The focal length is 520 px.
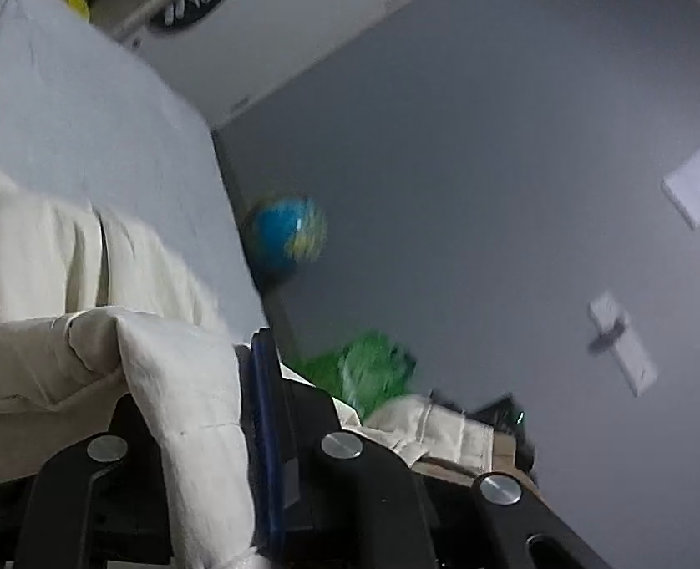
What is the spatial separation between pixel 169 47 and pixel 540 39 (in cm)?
165.8

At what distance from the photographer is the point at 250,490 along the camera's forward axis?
0.257 ft

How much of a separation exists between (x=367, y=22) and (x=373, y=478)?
264.0cm

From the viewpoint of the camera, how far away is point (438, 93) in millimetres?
2121

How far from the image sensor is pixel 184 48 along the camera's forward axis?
1960mm

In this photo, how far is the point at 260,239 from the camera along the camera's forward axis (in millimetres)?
1744

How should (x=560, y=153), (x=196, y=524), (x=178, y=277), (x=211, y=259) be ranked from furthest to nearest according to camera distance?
1. (x=560, y=153)
2. (x=211, y=259)
3. (x=178, y=277)
4. (x=196, y=524)

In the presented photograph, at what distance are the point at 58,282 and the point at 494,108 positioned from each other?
6.649 ft

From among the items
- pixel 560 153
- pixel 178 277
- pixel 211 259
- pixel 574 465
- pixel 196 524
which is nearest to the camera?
pixel 196 524

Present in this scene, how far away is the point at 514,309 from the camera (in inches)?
67.54

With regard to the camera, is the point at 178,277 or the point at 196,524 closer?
the point at 196,524

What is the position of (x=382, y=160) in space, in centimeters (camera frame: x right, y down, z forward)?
(14.8, -51.5, 211.6)

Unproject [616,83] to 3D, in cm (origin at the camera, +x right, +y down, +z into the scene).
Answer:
(115.6, -76.1, 181.6)

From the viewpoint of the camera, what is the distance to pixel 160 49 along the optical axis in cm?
190.8

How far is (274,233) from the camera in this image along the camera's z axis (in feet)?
5.67

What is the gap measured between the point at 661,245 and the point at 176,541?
188.9cm

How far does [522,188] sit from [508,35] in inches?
31.12

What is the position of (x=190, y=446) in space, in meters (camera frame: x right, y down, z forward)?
(-0.024, 0.026, 0.075)

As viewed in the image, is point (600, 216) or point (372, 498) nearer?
point (372, 498)

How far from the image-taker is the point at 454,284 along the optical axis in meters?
1.83

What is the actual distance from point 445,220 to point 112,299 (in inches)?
67.16

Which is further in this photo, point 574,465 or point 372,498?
point 574,465

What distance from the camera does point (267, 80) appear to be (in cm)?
238.5
